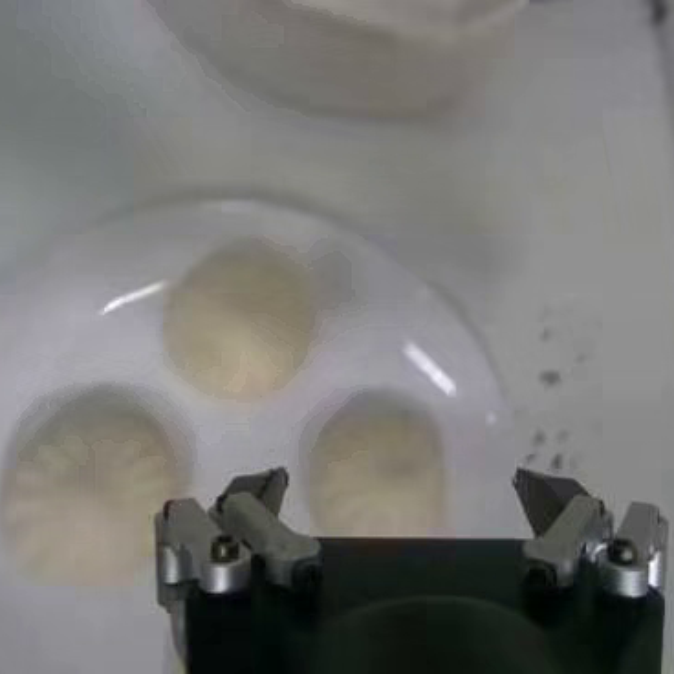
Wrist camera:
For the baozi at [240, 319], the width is 83 millimetres.
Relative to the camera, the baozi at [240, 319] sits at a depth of 338 millimetres.
